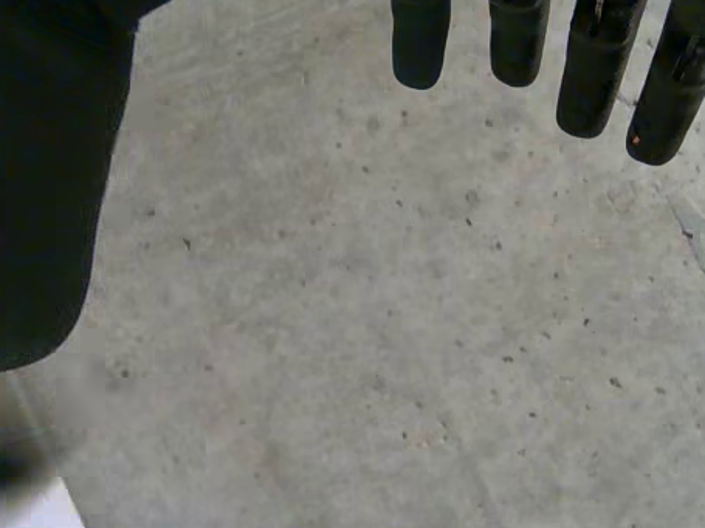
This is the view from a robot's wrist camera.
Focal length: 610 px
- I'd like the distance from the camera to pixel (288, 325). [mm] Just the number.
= 512
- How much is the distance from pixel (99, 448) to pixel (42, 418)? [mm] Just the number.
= 52
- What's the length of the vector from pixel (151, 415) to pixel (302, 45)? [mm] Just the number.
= 337
